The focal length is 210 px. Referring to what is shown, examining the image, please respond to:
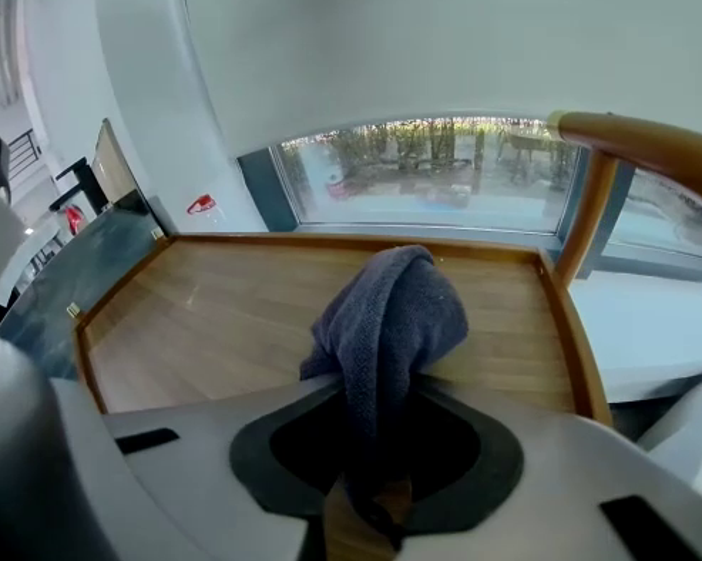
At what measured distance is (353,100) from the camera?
12.07 inches

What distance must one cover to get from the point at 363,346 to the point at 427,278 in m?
0.05

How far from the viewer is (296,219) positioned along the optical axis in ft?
2.61

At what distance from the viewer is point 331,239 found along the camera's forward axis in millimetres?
246

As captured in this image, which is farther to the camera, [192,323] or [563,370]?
[192,323]

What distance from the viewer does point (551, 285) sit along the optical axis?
12.6cm

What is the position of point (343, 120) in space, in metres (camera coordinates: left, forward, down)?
(0.022, 0.339, -0.293)

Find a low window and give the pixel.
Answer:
(430, 170)

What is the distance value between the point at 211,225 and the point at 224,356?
0.44 m

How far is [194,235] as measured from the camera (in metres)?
0.37

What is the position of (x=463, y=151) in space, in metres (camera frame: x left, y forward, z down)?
(-0.284, 0.452, -0.338)

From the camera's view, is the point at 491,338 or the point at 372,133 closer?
the point at 491,338

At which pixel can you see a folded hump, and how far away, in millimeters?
[395,318], 96 millimeters

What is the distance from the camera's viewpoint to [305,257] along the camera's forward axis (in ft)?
0.83

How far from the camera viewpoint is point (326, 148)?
2.047 feet

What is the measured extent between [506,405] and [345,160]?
71.6cm

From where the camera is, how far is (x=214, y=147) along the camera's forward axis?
48.4 cm

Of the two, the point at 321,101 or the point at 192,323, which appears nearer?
the point at 192,323

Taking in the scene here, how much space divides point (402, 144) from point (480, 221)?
32.2cm
